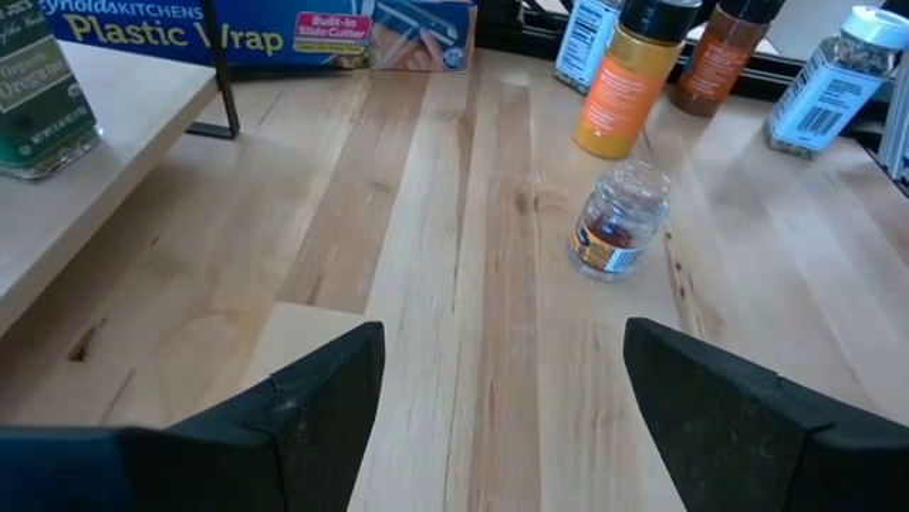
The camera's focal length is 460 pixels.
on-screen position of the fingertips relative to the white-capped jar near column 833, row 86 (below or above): below
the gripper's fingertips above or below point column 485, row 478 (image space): above
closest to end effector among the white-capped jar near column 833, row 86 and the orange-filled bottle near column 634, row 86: the orange-filled bottle
